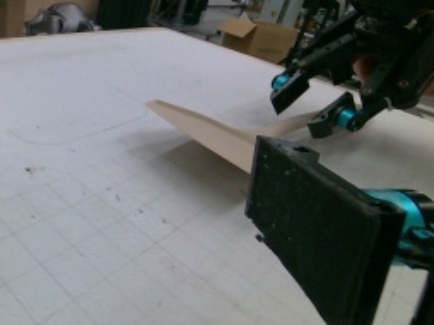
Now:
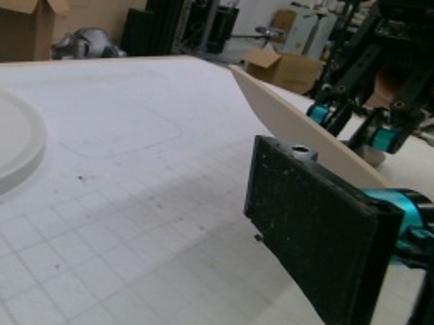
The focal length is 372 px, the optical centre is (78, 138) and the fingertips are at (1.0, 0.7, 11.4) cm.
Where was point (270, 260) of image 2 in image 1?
[240, 254]
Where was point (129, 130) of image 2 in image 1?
[89, 111]
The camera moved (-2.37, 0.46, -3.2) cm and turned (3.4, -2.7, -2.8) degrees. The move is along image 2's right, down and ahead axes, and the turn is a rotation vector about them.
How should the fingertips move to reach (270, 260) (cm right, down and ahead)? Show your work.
Same point in image 1: (240, 254)
Lens distortion: small
Corrected for the turn = (240, 254) rotated by (-3.4, 2.7, 2.8) degrees = (258, 290)
Parallax in y = 290 - 260 = 30 px
Pixels from centre = 290 - 138 = 152 px
Depth = (focal length * move down - pixels from centre * move ahead) / parallax = (372 * 0.46 - 152 * (-3.2)) / 30 = (171.12 - (-486.4)) / 30 = 657.52 / 30 = 21.9 cm
Right of the camera = (x - centre x) * depth / focal length = (270 - 78) * 21.9 / 372 = 11.3 cm
Down from the camera = (y - centre y) * depth / focal length = (260 - 138) * 21.9 / 372 = 7.2 cm
From the fingertips = (right, down, depth) - fingertips = (11.3, 7.2, 21.9) - (1.0, 0.7, 11.4) = (10.3, 6.5, 10.5) cm
If I closed now, would that point be between the fingertips? no
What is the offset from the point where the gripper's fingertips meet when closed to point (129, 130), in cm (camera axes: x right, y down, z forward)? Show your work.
Same point in image 1: (89, 111)
Lens distortion: small
Corrected for the turn = (89, 111) rotated by (-3.4, 2.7, 2.8) degrees = (107, 134)
Parallax in x = 107 - 129 = -22 px
Pixels from centre = 107 - 78 = 29 px
Depth = (focal length * move right - pixels from centre * move ahead) / parallax = (372 * (-2.37) - 29 * (-3.2)) / (-22) = (-881.64 - (-92.8)) / (-22) = -788.84 / (-22) = 35.9 cm
Right of the camera = (x - centre x) * depth / focal length = (129 - 78) * 35.9 / 372 = 4.9 cm
Down from the camera = (y - centre y) * depth / focal length = (130 - 138) * 35.9 / 372 = -0.8 cm
From the fingertips = (right, down, depth) - fingertips = (4.9, -0.8, 35.9) - (1.0, 0.7, 11.4) = (3.9, -1.5, 24.5) cm
If I closed now, would that point be between the fingertips? no
